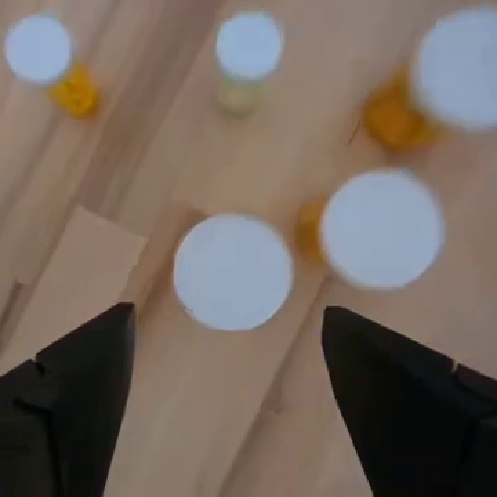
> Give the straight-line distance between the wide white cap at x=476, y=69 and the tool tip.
13.9 centimetres
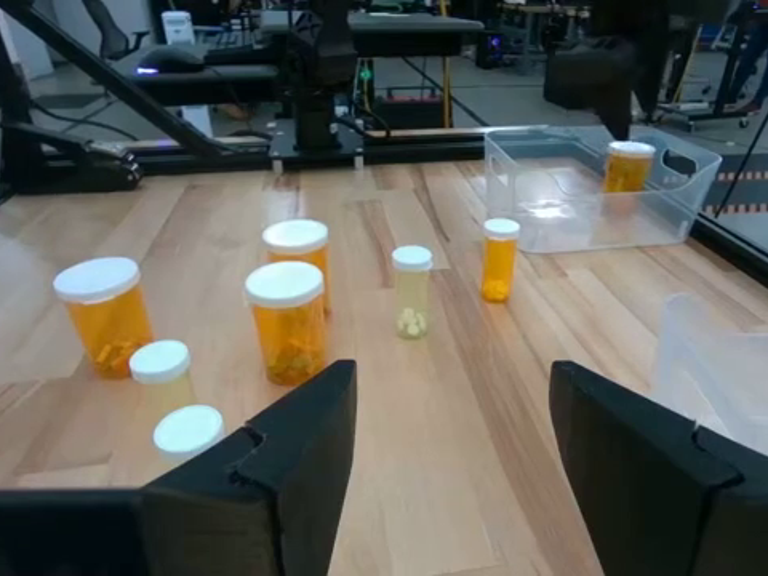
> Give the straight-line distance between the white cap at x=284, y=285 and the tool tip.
21.4 centimetres
